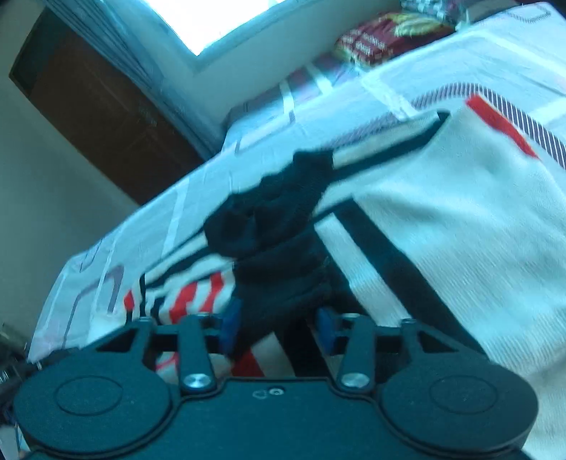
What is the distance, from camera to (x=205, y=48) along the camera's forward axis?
1402mm

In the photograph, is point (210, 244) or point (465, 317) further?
point (210, 244)

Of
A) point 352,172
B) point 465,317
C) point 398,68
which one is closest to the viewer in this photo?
point 465,317

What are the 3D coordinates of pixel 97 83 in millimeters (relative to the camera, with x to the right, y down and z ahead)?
(-1307, -1063, 1351)

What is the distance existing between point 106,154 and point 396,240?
2306 mm

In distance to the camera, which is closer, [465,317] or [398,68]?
[465,317]

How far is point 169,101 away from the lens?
146.9 cm

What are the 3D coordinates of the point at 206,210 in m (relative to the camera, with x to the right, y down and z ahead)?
(-0.098, -0.025, 0.336)

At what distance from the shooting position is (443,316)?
0.111 m

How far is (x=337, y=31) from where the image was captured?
4.346 ft

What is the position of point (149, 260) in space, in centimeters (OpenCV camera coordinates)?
(-19.4, 4.3, 35.2)

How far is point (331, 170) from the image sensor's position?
0.237m

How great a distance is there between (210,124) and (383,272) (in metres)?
1.771

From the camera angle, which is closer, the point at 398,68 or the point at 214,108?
the point at 398,68

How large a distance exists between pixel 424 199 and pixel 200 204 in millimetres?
289

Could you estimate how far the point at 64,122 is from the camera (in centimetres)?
147.0

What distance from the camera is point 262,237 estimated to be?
0.231 metres

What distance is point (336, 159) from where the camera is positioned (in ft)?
0.791

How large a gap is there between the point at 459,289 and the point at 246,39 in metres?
1.777

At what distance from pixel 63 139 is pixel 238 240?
7.714ft

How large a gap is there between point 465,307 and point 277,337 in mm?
98

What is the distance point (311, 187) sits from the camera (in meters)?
0.238

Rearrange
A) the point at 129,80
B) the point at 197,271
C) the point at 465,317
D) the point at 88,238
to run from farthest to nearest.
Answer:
the point at 88,238 > the point at 129,80 > the point at 197,271 > the point at 465,317
